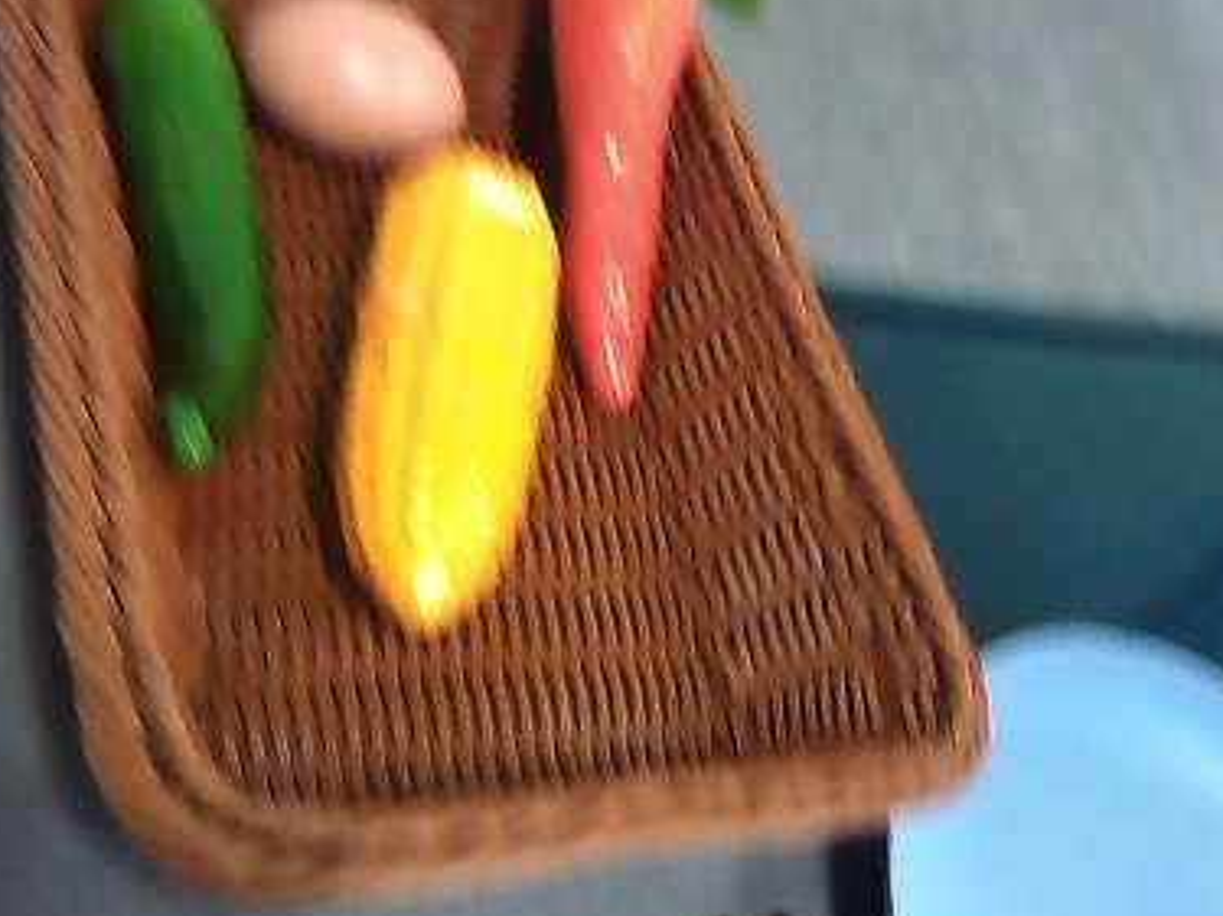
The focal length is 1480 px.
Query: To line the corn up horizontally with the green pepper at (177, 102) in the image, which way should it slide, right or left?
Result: left
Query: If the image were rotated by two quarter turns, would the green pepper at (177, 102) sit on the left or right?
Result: right
